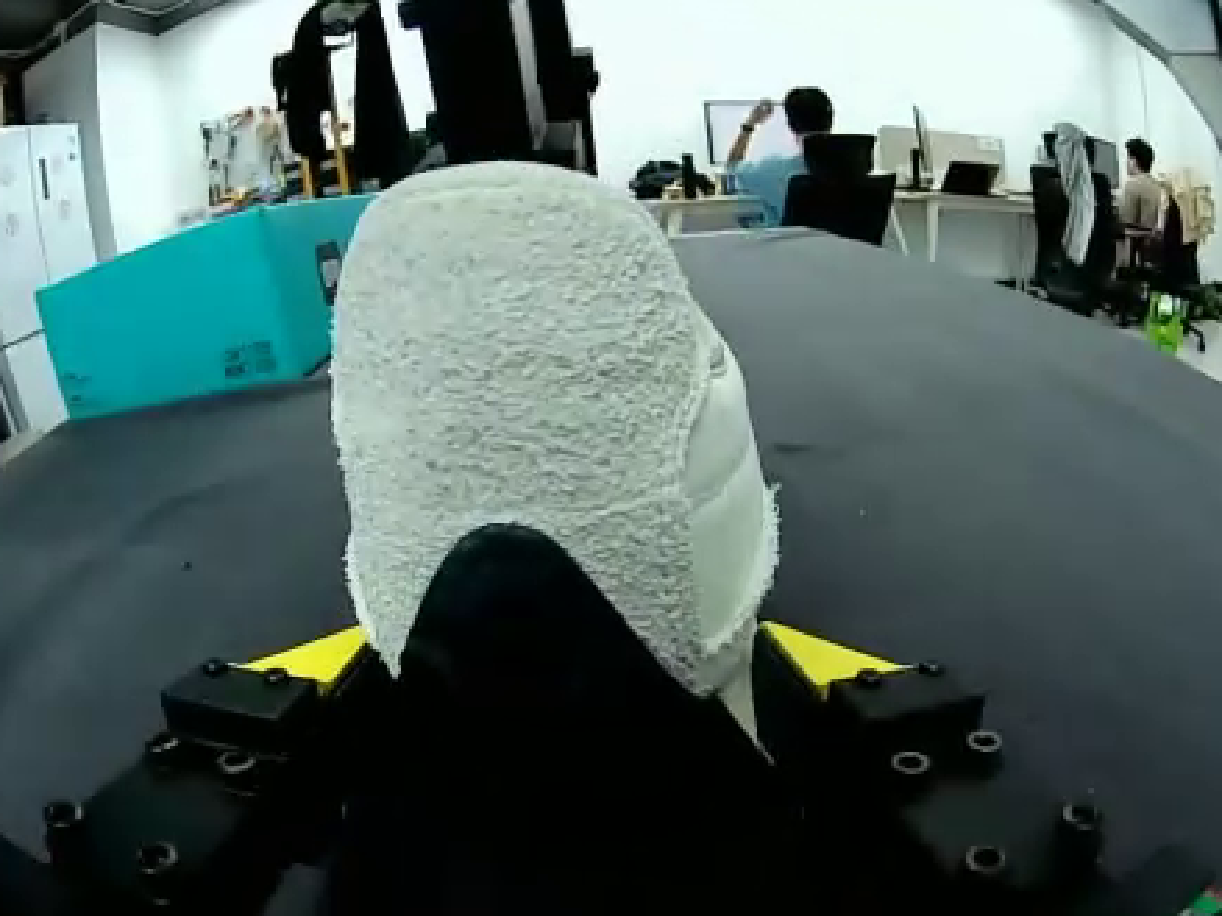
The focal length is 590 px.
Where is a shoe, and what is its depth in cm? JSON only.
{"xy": [541, 396], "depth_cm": 8.3}
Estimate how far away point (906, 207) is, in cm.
273.1
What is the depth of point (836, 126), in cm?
285.9
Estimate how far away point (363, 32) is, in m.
1.966
